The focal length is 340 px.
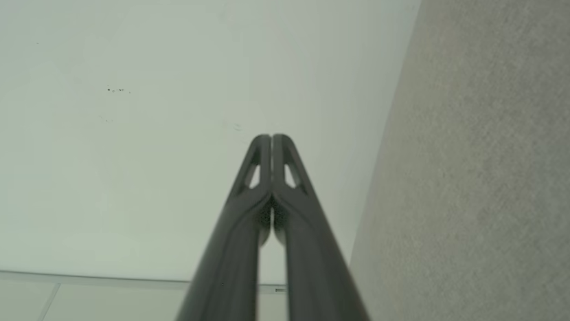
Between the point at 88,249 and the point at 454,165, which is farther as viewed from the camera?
the point at 88,249

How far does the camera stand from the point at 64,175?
2.091 ft

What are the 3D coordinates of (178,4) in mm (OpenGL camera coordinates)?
(-158, 230, -466)

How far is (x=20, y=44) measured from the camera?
48.8 centimetres

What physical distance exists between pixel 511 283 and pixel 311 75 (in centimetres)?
40.1

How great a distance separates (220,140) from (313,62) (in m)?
0.218

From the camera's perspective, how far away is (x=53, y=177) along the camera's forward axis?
64.0 cm

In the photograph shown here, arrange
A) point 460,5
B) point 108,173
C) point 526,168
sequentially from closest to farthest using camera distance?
point 526,168 < point 460,5 < point 108,173

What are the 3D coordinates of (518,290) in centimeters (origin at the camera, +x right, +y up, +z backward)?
(13.0, -7.2, -19.5)

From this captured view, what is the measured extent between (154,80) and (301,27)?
25.3 centimetres

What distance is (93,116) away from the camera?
0.567 meters

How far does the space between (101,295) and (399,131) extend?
2.583 ft

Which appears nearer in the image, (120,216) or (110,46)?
(110,46)

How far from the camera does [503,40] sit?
19.2 cm

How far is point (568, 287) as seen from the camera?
165mm

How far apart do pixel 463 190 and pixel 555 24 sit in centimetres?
12.1

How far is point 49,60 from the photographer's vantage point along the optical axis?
1.655 ft

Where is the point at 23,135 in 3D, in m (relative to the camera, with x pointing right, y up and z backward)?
(-0.481, 0.044, -0.583)

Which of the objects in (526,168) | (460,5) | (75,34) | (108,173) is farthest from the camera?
(108,173)

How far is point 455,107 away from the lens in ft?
0.808

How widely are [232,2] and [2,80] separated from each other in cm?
41.4

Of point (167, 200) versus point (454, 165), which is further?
point (167, 200)

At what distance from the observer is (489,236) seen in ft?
0.708
